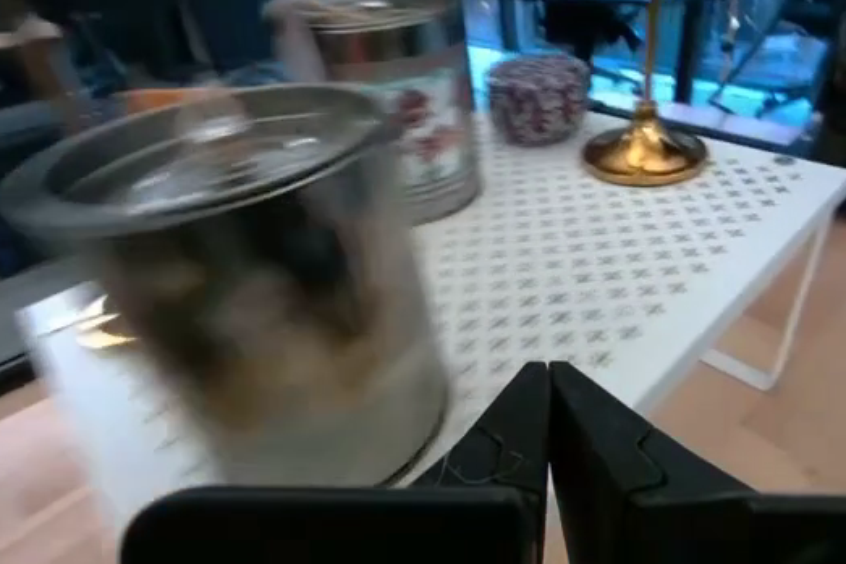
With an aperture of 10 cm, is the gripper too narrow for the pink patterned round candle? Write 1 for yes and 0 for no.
0
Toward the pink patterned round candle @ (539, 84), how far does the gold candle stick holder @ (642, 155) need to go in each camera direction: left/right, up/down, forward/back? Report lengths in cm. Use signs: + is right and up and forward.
-5.2, 4.4, 1.8
